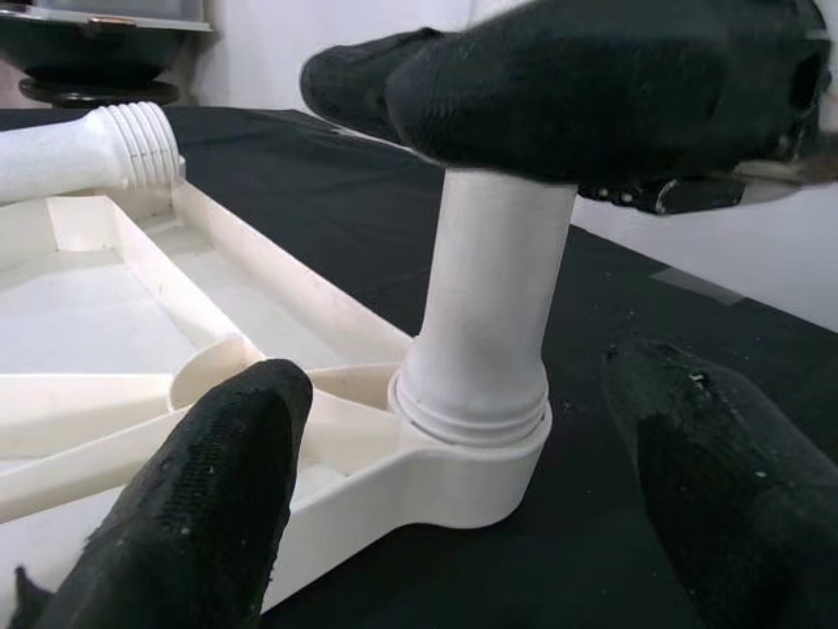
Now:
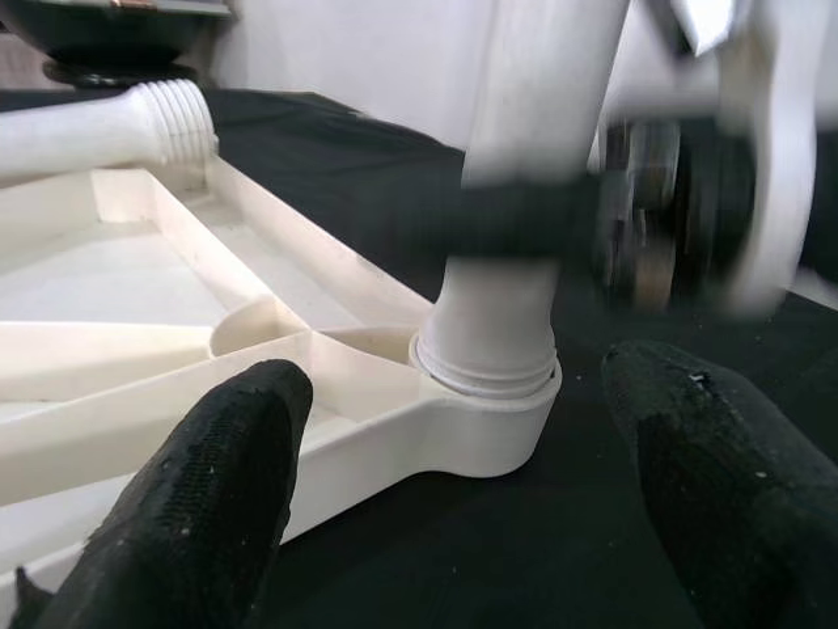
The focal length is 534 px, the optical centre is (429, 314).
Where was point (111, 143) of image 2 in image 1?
[69, 168]
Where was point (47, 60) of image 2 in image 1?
[25, 79]
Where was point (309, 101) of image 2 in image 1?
[291, 119]
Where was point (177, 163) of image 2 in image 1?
[140, 186]
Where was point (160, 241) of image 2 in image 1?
[122, 272]
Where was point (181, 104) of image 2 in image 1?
[142, 124]
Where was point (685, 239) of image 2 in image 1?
moved
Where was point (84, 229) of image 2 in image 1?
[40, 260]
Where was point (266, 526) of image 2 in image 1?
on the gripper
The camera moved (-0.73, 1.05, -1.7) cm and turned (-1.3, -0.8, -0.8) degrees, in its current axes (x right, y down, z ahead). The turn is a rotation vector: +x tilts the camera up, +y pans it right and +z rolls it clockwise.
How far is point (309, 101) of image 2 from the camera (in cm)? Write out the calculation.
Same point in image 1: (291, 119)
Lens distortion: small
Corrected for the turn = (291, 119) rotated by (1.3, 0.8, 0.8) degrees = (301, 104)
Disparity in x = 301 - 309 = -8 px, too small to triangulate
Estimated depth ~ 75.2 cm
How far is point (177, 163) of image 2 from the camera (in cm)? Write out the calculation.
Same point in image 1: (140, 186)
Lens distortion: small
Corrected for the turn = (140, 186) rotated by (1.3, 0.8, 0.8) degrees = (150, 170)
Disparity in x = 150 - 177 = -27 px
Pixels from centre = 150 - 429 = -279 px
Depth = (focal length * move right - pixels from centre * move ahead) / disparity = (534 * (-0.73) - (-279) * (-1.7)) / (-27) = (-389.82 - 474.3) / (-27) = -864.12 / (-27) = 32.0 cm
